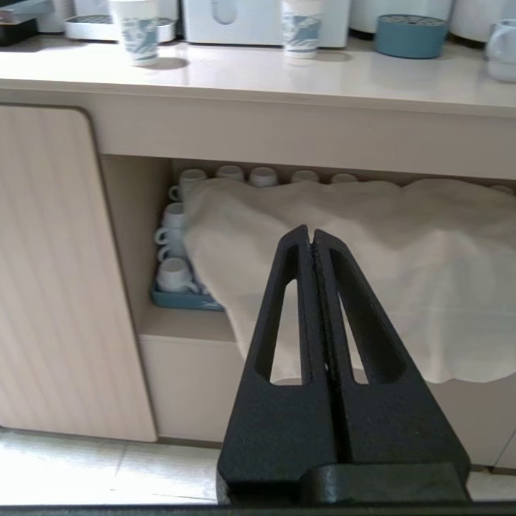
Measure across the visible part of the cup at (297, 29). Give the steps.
Real size: about 6.0 cm
Endpoints: (282, 29), (320, 29)
Size in the image = 320 - 282 = 38 px
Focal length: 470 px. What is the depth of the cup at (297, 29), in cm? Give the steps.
Depth = focal length * real size / size in the image = 470 * 6.0 / 38 = 74.2 cm
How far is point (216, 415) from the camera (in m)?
1.061
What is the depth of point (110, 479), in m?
1.094
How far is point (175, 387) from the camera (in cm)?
101.1
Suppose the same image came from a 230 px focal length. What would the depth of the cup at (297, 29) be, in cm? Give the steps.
Depth = focal length * real size / size in the image = 230 * 6.0 / 38 = 36.3 cm
